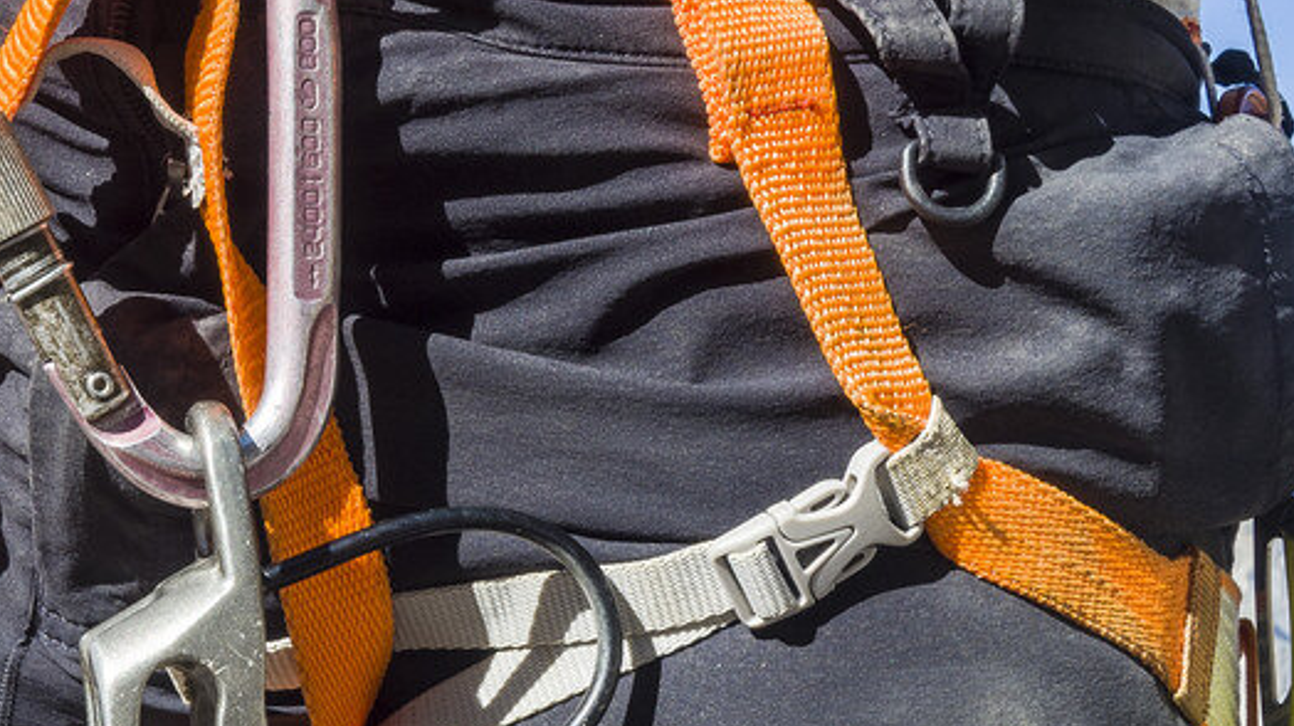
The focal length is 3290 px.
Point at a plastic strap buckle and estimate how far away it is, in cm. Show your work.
Location: (811, 542)
Opposite edges: (724, 598), (890, 490)
Size in the image = sqrt((890 - 724)^2 + (598 - 490)^2) = 198 px
Actual size: about 3.4 cm
Depth = focal length * actual size / size in the image = 3290 * 3.4 / 198 = 56.5 cm
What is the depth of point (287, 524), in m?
0.585
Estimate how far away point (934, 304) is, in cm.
57.6
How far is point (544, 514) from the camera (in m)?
0.589
